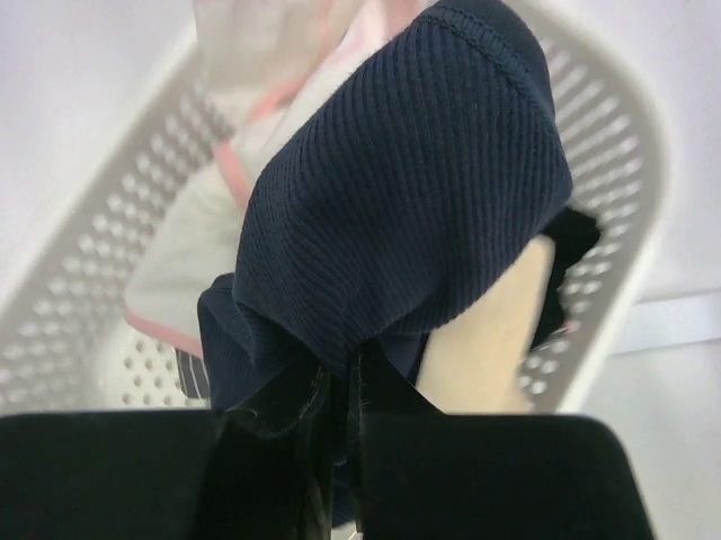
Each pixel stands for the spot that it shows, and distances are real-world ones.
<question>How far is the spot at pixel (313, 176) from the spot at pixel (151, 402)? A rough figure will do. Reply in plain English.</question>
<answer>Around 9 inches, point to point.</answer>
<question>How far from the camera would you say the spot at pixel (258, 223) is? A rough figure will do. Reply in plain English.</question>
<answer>Its depth is about 4 inches.</answer>
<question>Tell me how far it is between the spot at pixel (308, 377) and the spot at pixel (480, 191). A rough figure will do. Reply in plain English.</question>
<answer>About 2 inches apart.</answer>
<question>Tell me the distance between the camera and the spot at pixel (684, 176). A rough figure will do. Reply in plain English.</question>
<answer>12 inches, roughly.</answer>
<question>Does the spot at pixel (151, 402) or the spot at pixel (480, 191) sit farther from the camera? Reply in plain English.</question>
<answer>The spot at pixel (151, 402) is deeper.</answer>
